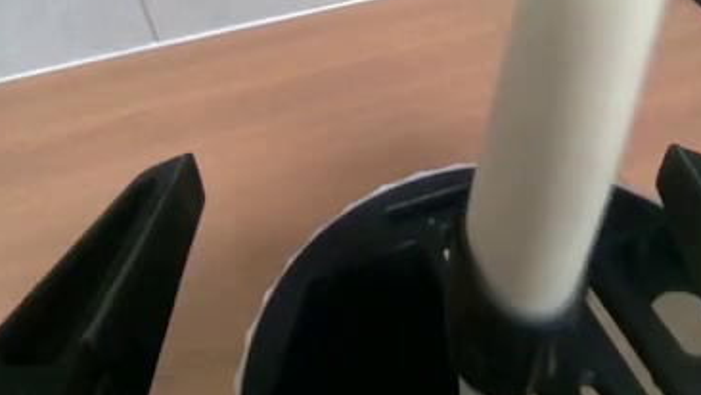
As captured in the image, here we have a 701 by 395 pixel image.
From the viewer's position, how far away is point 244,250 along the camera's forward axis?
0.410 m

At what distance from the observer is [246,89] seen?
52.5 centimetres

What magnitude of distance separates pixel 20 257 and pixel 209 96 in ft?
0.619

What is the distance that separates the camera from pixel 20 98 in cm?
53.3

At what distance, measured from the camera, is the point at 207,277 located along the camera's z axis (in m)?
0.396

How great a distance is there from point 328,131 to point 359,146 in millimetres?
30

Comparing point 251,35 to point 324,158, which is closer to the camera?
point 324,158

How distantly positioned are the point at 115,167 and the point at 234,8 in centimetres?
21.8

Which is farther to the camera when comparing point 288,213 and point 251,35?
point 251,35

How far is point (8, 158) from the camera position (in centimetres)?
48.3

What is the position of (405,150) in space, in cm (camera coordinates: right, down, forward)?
(4.1, -3.5, 46.5)

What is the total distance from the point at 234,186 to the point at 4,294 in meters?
0.157

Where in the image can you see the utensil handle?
[562,135]

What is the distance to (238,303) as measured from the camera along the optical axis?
382 millimetres

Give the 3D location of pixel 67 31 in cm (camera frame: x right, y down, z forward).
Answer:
(-25.6, -15.1, 58.1)

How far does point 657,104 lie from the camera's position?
1.457ft

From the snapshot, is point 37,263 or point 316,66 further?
point 316,66

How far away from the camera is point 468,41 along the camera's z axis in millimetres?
562
